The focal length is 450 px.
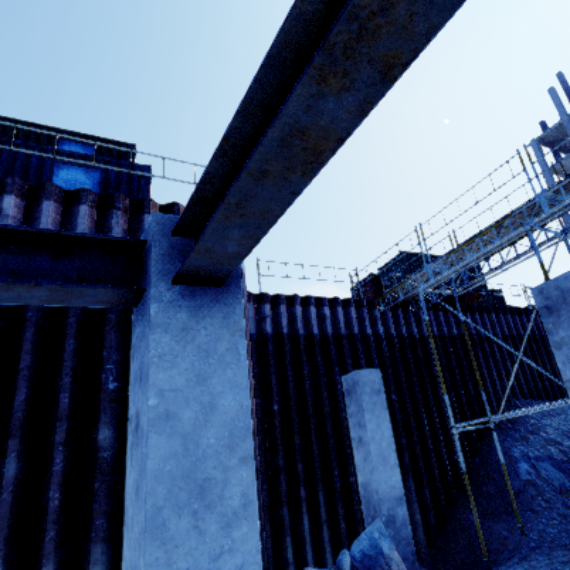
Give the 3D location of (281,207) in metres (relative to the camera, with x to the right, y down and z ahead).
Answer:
(-0.01, -0.40, 2.33)

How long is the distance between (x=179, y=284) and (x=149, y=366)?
553 millimetres

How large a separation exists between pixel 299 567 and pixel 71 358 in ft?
25.5

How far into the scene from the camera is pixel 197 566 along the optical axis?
2.55 m

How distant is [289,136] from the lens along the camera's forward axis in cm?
183

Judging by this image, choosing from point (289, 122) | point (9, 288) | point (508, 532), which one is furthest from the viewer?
point (508, 532)

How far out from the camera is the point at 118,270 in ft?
10.7

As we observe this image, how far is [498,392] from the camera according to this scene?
16.2 m

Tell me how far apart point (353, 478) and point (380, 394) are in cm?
422

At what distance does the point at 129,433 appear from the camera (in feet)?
10.4

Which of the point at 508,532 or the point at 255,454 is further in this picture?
the point at 508,532

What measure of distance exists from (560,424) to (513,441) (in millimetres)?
2219

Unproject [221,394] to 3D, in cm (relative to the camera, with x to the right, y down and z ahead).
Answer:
(-36, 66, 294)

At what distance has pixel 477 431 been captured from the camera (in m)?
15.1

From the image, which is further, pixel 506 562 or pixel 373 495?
pixel 506 562

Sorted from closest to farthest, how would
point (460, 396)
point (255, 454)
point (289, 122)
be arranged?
point (289, 122), point (255, 454), point (460, 396)

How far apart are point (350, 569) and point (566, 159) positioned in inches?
1918

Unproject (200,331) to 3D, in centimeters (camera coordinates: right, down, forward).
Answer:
(-51, 28, 304)

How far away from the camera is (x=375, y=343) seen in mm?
14757

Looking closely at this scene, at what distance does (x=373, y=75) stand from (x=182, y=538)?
8.01ft

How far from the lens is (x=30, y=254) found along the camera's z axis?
10.1ft

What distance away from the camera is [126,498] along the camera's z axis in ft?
9.96

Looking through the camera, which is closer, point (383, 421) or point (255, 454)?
point (255, 454)
